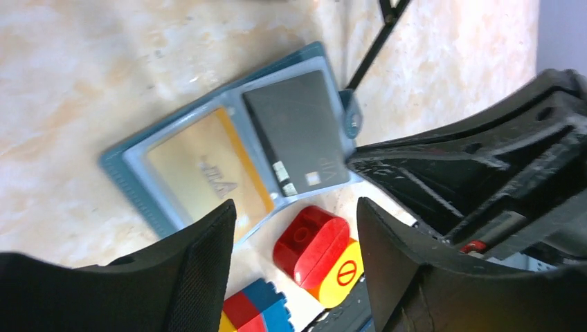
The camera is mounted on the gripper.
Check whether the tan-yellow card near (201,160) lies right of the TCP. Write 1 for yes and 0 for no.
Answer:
0
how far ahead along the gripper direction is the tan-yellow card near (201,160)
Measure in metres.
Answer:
about 0.040 metres
